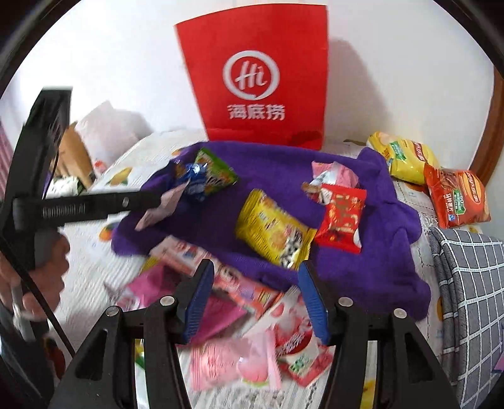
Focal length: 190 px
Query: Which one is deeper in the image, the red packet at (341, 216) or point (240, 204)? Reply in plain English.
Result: Point (240, 204) is farther.
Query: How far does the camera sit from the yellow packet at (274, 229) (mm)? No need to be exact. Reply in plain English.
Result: The yellow packet at (274, 229) sits about 171 millimetres away.
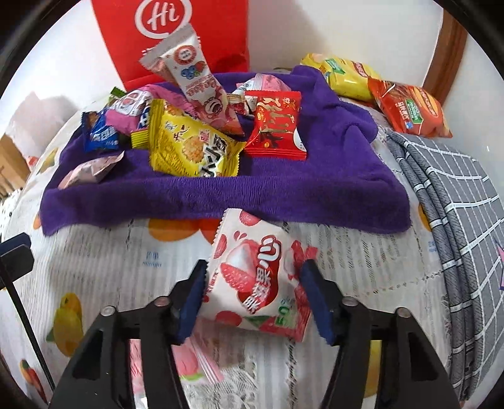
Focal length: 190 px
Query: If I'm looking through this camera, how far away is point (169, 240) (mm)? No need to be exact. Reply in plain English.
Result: About 130 millimetres from the camera.
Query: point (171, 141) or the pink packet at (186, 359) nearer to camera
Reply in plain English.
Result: The nearer one is the pink packet at (186, 359).
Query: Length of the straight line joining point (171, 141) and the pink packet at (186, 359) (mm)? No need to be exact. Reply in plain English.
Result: Just about 148 millimetres.
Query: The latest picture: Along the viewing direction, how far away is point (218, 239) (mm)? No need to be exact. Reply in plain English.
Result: 109 millimetres or so.
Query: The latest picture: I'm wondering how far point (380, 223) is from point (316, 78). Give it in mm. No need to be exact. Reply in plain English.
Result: roughly 211 millimetres
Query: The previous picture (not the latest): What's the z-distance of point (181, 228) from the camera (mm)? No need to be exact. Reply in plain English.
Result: About 234 millimetres from the camera.
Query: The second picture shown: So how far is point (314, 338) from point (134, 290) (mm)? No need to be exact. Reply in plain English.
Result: It's about 126 millimetres.
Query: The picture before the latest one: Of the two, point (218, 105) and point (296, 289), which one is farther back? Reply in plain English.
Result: Point (218, 105), by depth.
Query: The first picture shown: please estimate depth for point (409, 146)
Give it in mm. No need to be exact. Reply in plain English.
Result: About 267 millimetres.
